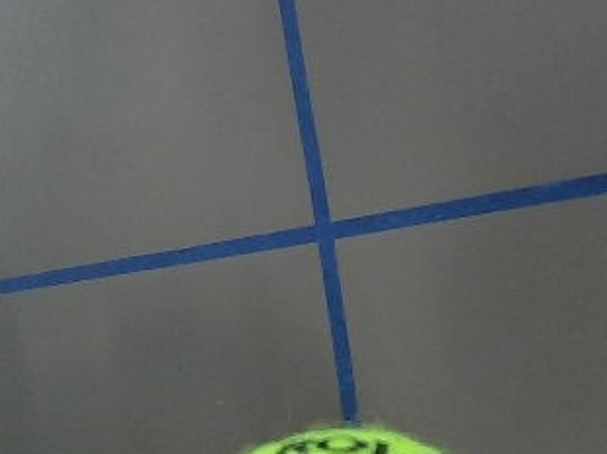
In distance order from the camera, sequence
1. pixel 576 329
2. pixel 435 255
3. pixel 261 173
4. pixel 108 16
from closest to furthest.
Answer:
pixel 576 329
pixel 435 255
pixel 261 173
pixel 108 16

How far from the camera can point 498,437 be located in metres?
0.465

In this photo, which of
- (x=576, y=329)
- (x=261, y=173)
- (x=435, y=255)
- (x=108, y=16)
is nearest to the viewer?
(x=576, y=329)

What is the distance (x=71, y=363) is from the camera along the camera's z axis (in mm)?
587

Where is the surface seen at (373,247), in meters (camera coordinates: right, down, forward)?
(0.038, 0.011, 0.497)

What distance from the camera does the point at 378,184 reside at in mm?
496

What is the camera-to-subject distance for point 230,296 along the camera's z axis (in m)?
0.535

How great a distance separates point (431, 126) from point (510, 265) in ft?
0.276

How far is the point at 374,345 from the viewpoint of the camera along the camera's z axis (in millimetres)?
495

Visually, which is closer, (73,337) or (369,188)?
(369,188)

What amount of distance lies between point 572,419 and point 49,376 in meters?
0.332

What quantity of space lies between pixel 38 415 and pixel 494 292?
1.039 feet

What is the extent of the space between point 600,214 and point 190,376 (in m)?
0.254

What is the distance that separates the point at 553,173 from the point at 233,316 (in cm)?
20.0

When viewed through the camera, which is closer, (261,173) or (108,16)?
(261,173)

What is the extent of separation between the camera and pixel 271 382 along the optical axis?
1.714 feet

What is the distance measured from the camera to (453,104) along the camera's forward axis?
1.568 ft

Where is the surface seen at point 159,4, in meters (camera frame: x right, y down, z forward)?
(-0.091, -0.140, 0.562)

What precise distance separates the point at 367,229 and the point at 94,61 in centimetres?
22.1

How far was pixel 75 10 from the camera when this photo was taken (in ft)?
1.940

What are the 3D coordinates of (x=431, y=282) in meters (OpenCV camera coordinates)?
(0.068, 0.029, 0.482)

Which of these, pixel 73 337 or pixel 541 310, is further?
pixel 73 337

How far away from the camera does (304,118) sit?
0.516m
